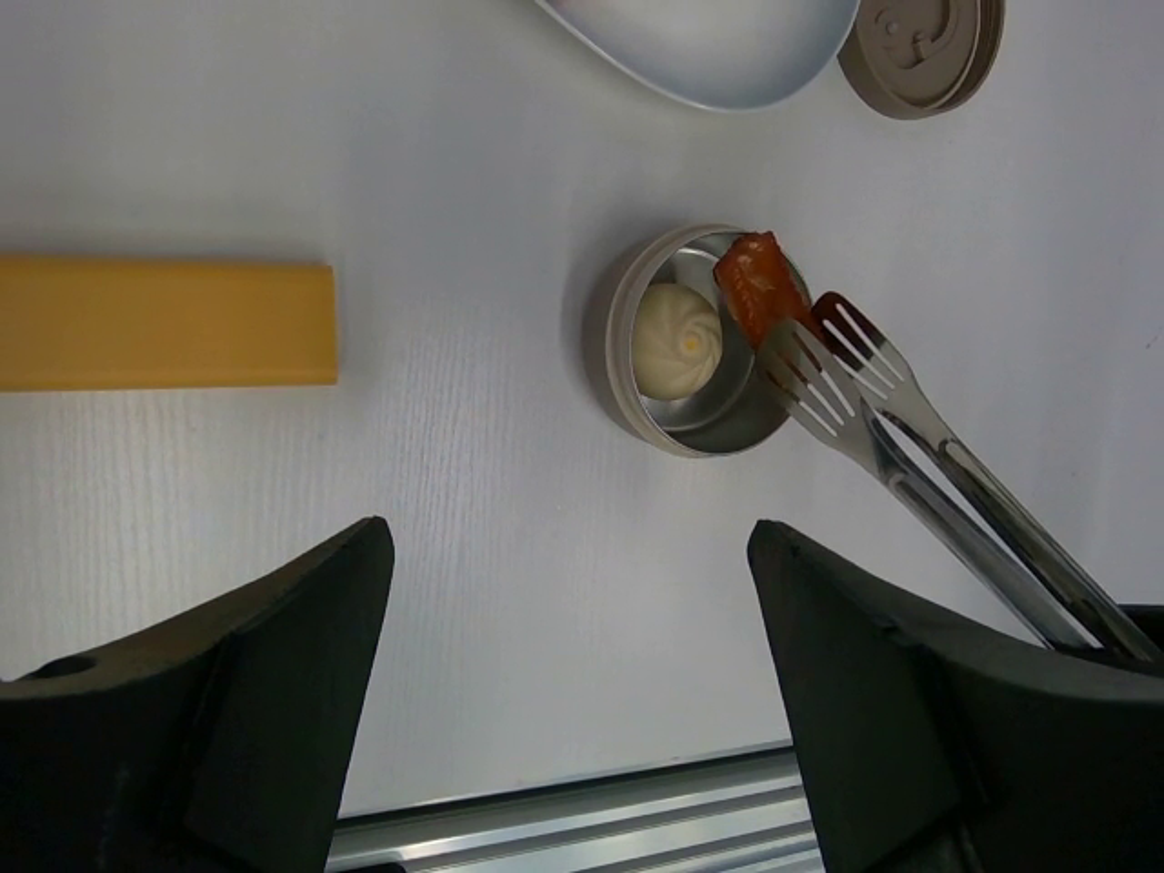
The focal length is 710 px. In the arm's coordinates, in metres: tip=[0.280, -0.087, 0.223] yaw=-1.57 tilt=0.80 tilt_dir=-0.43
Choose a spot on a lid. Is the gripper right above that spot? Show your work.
Lid: pixel (919, 46)
Where the gripper would land: (404, 418)
Offset right in the picture: about 0.303 m
Offset up in the picture: about 0.215 m
Picture right, in the arm's axes = (cos(yaw), sin(yaw)) = (cos(-1.57), sin(-1.57)) = (0.001, -1.000)
Picture up, in the arm's axes = (-sin(yaw), cos(yaw)) = (1.000, 0.001)
Move = offset right * picture right + offset up * picture up = 0.303 * (0.001, -1.000) + 0.215 * (1.000, 0.001) = (0.215, -0.303) m
Goal = tip + move = (0.280, -0.087) + (0.215, -0.303) = (0.495, -0.390) m
Distance to move = sqrt(0.215^2 + (-0.303)^2) = 0.372 m
Lined up (within 0.02 m)? 0.372 >= 0.02, so no
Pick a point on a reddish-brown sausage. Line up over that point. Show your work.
Reddish-brown sausage: pixel (761, 288)
Where the gripper would land: (404, 418)
Offset right in the picture: about 0.151 m
Offset up in the picture: about 0.064 m
Picture right, in the arm's axes = (cos(yaw), sin(yaw)) = (cos(-1.57), sin(-1.57)) = (0.001, -1.000)
Picture up, in the arm's axes = (-sin(yaw), cos(yaw)) = (1.000, 0.001)
Move = offset right * picture right + offset up * picture up = 0.151 * (0.001, -1.000) + 0.064 * (1.000, 0.001) = (0.064, -0.151) m
Goal = tip + move = (0.280, -0.087) + (0.064, -0.151) = (0.344, -0.238) m
Distance to move = sqrt(0.064^2 + (-0.151)^2) = 0.164 m
Lined up to begin with (within 0.02 m)? 0.164 >= 0.02, so no
